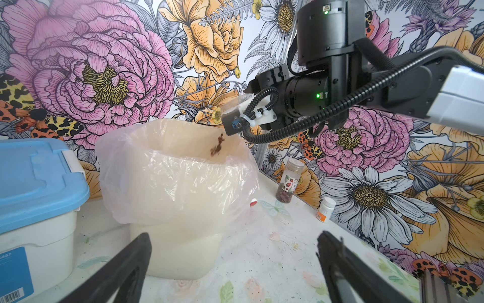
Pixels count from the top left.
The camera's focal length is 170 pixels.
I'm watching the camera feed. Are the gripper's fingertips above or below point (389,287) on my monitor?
above
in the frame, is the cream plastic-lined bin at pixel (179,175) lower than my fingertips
no
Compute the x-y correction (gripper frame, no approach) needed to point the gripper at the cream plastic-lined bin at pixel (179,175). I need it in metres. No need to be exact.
0.08 left and 0.05 down
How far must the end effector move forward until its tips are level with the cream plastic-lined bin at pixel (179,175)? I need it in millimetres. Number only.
135
